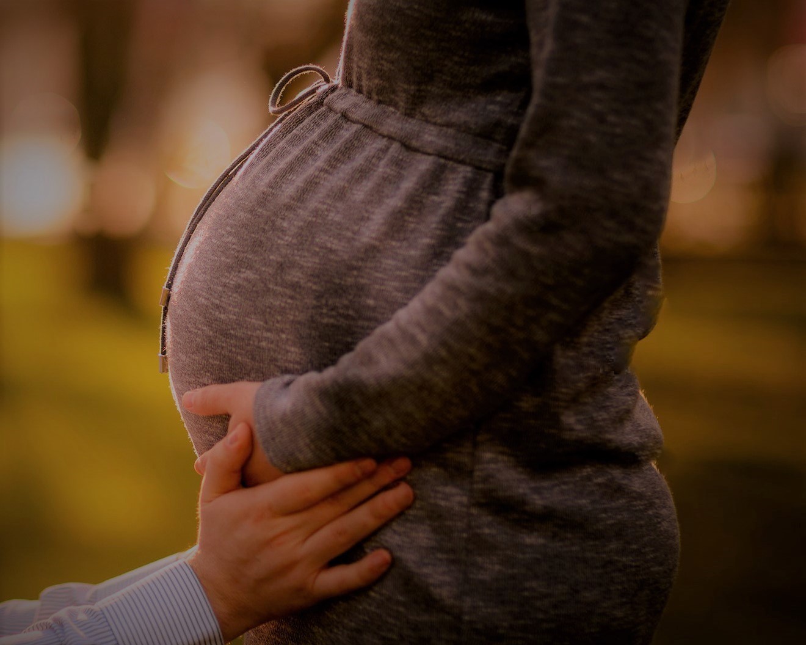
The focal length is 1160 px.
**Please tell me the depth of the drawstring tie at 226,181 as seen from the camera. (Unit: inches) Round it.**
Maybe 35 in.

